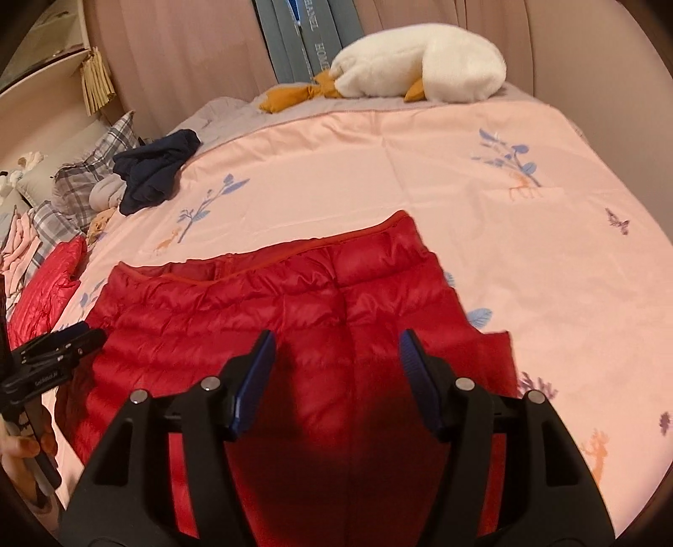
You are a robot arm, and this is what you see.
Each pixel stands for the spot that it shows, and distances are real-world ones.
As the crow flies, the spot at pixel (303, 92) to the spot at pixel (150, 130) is 44.5 inches.
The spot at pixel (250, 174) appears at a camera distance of 20.4 inches.
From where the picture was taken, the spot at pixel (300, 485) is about 3.4 inches away.
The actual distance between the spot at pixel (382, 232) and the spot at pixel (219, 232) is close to 11.6 inches.
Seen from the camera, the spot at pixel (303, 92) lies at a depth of 29.1 inches.
